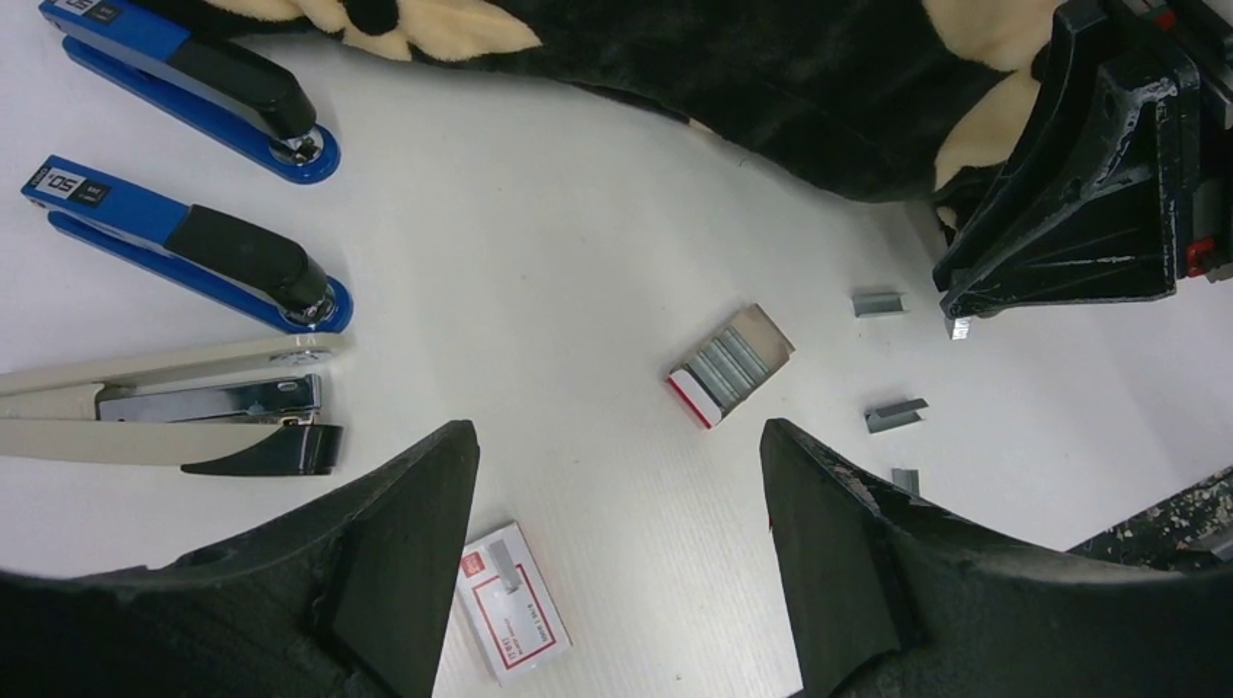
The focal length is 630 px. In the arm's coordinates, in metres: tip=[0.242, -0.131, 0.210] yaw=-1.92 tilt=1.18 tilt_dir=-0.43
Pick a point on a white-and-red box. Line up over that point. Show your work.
White-and-red box: at (502, 592)
Going straight down, the gripper lands at: (554, 489)
Error right in the picture ≈ -0.025 m
Error up in the picture ≈ -0.051 m
Picture right, in the arm's axes = (cos(yaw), sin(yaw)) = (cos(-1.92), sin(-1.92)) = (-0.342, -0.940)
Picture up, in the arm's axes = (-sin(yaw), cos(yaw)) = (0.940, -0.342)
Move = error right × picture right + error up × picture up = -0.025 × (-0.342, -0.940) + (-0.051) × (0.940, -0.342) = (-0.039, 0.041) m
Goal = tip + move = (0.242, -0.131) + (-0.039, 0.041) = (0.203, -0.090) m
Distance to move = √((-0.039)² + 0.041²) = 0.057 m
Lined up before moving (within 0.02 m)? 0.057 ≥ 0.02, so no
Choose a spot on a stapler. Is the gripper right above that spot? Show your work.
Stapler: at (198, 76)
Going straight down, the gripper lands at: (554, 489)
Error right in the picture ≈ -0.181 m
Error up in the picture ≈ 0.191 m
Picture right, in the arm's axes = (cos(yaw), sin(yaw)) = (cos(-1.92), sin(-1.92)) = (-0.342, -0.940)
Picture up, in the arm's axes = (-sin(yaw), cos(yaw)) = (0.940, -0.342)
Move = error right × picture right + error up × picture up = -0.181 × (-0.342, -0.940) + 0.191 × (0.940, -0.342) = (0.241, 0.105) m
Goal = tip + move = (0.242, -0.131) + (0.241, 0.105) = (0.483, -0.026) m
Distance to move = √(0.241² + 0.105²) = 0.263 m
Lined up (within 0.02 m)? 0.263 ≥ 0.02, so no
